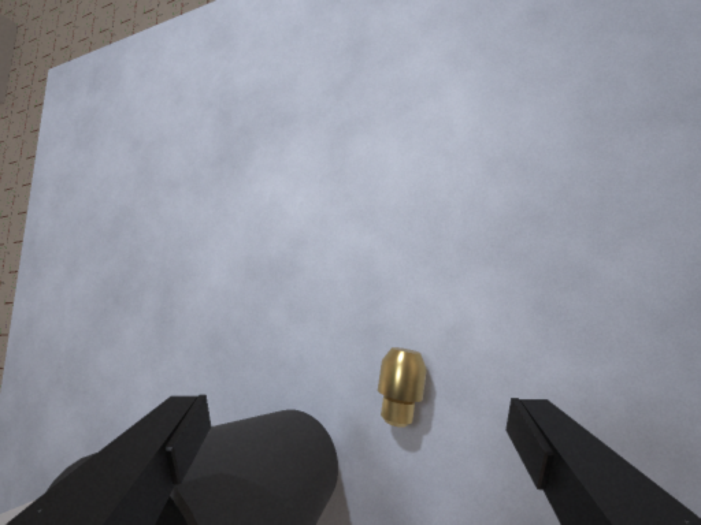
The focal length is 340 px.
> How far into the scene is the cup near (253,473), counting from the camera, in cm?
12.3 cm
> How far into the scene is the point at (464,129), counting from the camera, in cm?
19.6 cm
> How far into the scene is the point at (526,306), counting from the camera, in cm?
17.1 cm
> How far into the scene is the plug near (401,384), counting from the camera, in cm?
16.3 cm
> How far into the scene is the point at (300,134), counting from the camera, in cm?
23.5 cm
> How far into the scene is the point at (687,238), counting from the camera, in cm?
15.4 cm
